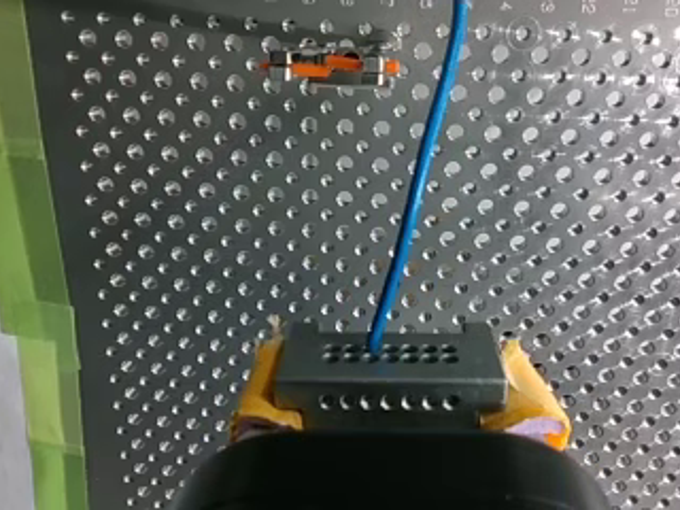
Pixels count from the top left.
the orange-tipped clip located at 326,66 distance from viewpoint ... 18.6 cm
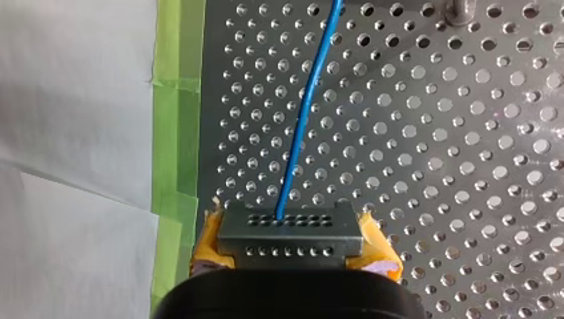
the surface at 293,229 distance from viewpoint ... 12.0 cm
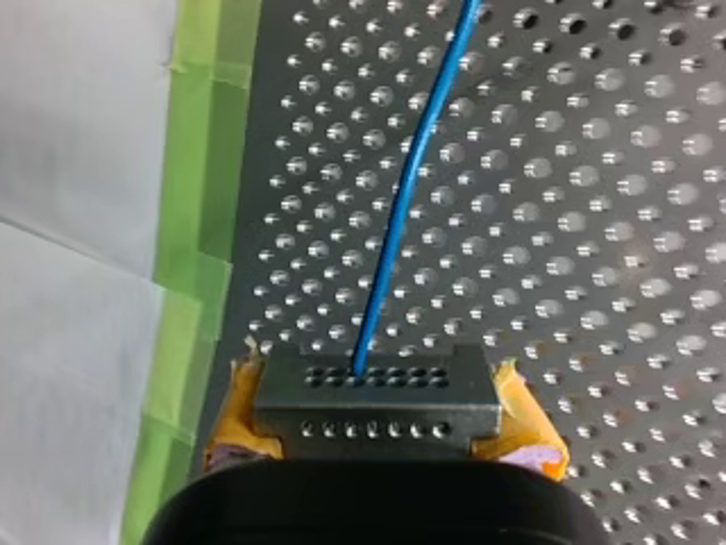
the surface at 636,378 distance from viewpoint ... 29.9 cm
